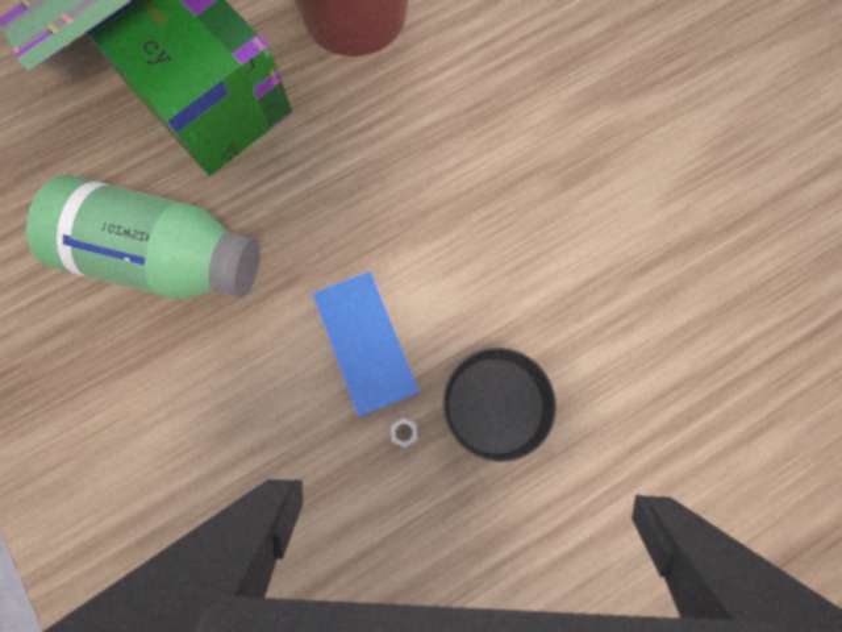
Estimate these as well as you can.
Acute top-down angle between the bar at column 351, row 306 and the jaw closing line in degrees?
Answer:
66
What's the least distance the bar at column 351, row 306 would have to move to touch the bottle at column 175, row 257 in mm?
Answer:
30
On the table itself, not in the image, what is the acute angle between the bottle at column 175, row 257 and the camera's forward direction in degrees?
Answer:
81
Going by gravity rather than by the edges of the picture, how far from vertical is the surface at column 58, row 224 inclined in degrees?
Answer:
73
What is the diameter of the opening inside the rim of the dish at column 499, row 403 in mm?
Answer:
53
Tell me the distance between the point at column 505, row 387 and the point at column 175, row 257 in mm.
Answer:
170
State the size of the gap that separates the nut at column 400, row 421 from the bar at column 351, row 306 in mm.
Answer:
9
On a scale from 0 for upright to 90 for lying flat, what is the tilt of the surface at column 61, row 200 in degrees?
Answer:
79
